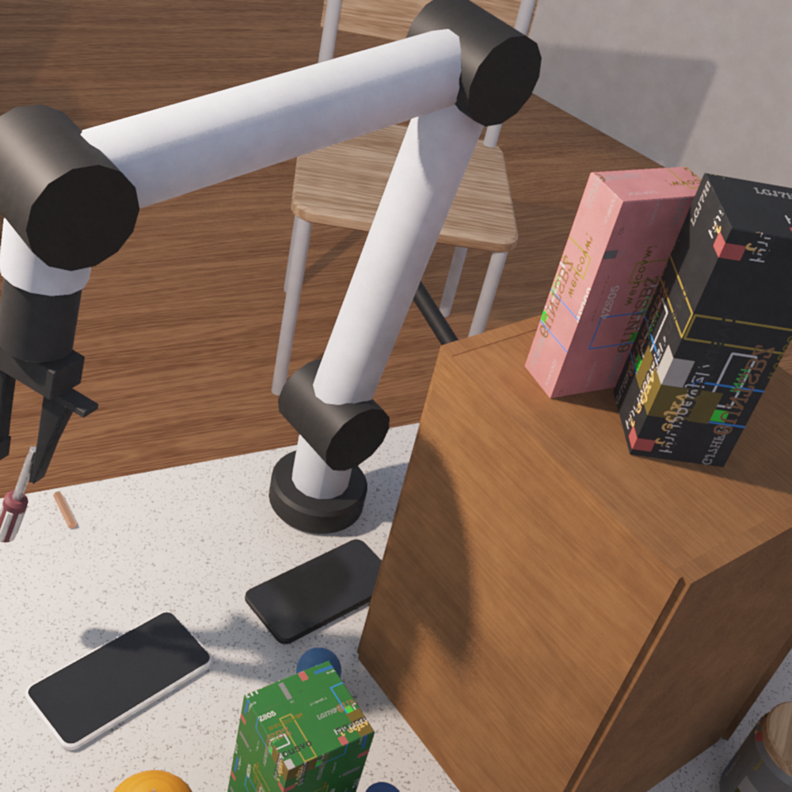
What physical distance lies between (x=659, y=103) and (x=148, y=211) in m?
1.70

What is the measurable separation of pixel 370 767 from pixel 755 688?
0.37 metres

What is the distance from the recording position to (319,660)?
3.296ft

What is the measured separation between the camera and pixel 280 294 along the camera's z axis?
8.459 ft

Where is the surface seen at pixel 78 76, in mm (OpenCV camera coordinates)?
(-948, -955, 3232)

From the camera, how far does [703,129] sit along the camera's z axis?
3390 millimetres

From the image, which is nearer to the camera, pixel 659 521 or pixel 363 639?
pixel 659 521

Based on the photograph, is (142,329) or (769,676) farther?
(142,329)

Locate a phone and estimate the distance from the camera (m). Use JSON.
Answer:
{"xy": [316, 592], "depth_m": 1.110}

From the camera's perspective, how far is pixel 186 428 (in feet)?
7.11

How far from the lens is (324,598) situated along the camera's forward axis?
43.52 inches

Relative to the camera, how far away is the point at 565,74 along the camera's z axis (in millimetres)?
3667

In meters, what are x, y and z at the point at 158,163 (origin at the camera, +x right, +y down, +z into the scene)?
(-0.168, -0.164, 0.764)

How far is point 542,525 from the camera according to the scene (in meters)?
0.78

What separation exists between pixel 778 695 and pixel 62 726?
0.72m

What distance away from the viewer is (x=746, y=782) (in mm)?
980

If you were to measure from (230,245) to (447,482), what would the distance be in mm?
1941

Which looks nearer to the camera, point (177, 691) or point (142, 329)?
point (177, 691)
